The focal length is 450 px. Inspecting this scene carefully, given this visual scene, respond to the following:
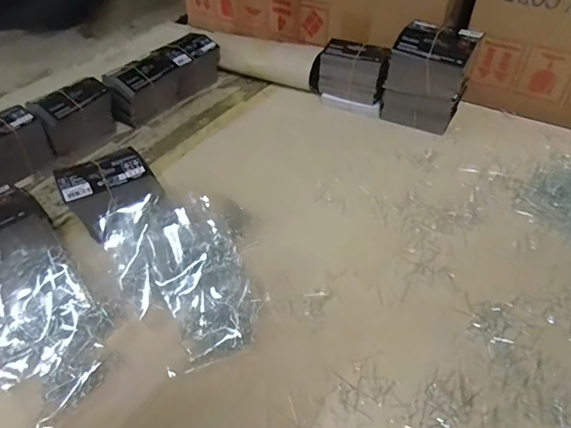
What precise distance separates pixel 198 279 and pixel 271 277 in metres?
0.080

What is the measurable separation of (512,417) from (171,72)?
2.094 ft

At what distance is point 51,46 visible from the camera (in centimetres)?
96.9

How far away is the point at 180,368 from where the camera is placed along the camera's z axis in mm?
399

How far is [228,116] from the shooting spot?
2.404ft

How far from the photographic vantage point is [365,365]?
16.36 inches

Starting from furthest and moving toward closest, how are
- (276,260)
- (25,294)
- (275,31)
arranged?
1. (275,31)
2. (276,260)
3. (25,294)

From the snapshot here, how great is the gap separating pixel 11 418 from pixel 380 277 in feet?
1.243

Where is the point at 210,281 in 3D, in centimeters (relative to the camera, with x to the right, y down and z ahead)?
(-7.9, 7.1, 45.6)

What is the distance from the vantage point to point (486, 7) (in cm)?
69.1

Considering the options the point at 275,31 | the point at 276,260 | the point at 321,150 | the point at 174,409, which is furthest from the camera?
the point at 275,31

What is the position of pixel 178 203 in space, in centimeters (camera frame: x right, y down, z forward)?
(-12.6, -1.2, 51.3)

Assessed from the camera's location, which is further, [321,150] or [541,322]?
[321,150]

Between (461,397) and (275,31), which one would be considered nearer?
(461,397)

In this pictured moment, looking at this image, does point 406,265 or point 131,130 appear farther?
point 131,130

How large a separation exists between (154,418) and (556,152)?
25.02 inches

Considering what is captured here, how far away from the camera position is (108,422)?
1.182 feet

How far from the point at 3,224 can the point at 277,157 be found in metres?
0.353

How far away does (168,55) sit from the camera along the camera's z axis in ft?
2.354

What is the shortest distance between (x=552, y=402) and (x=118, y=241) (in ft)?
1.459

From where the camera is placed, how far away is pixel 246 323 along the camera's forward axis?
43.6 centimetres

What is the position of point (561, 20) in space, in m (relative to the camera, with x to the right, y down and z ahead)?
(0.370, -0.260, 0.647)

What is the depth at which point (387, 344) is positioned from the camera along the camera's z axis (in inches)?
16.99
